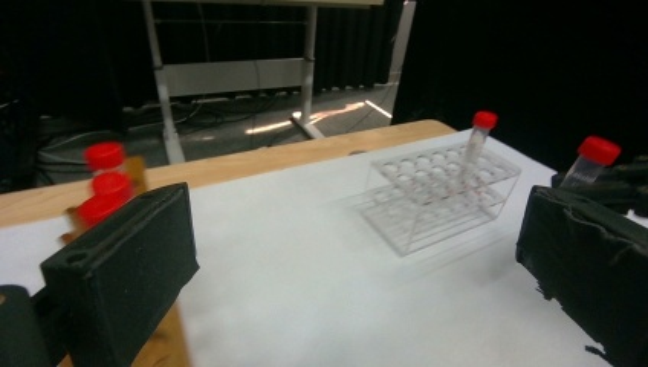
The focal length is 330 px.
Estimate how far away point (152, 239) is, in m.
0.070
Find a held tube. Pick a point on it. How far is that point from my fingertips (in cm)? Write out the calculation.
Where the fingertips would meet: at (352, 206), depth ≈ 11.4 cm
Held tube: at (589, 162), depth ≈ 22.8 cm
Forward = object depth − fingertip depth = 22.8 − 11.4 = 11.4 cm
Right of the fingertips ≈ 17.4 cm
Down from the fingertips ≈ -2.2 cm
Distance = √(forward² + right² + down²) = √(11.4² + 17.4² + (-2.2)²) = 20.9 cm
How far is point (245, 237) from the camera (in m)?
0.347
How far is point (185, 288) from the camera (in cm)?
28.9
